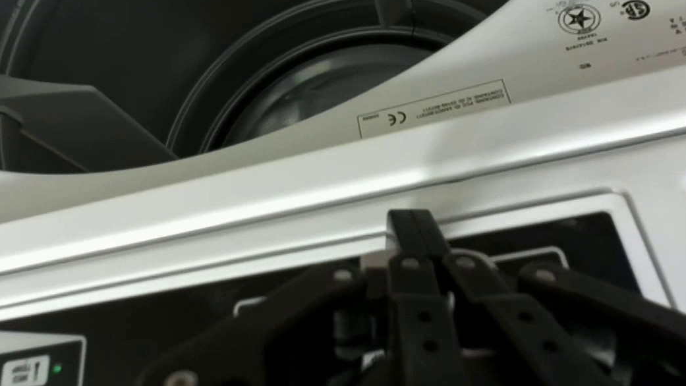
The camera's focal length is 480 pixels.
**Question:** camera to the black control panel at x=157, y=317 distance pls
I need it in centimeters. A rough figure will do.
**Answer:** Approximately 19 cm

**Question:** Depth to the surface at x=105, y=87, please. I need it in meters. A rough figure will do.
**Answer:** Approximately 0.71 m

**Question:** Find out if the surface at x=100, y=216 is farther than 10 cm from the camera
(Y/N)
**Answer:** Y

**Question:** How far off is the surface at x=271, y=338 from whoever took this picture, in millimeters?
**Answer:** Approximately 97 mm

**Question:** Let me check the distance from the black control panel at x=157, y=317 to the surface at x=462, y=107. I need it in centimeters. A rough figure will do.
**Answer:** Approximately 16 cm

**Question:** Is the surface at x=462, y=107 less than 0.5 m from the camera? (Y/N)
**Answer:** Y

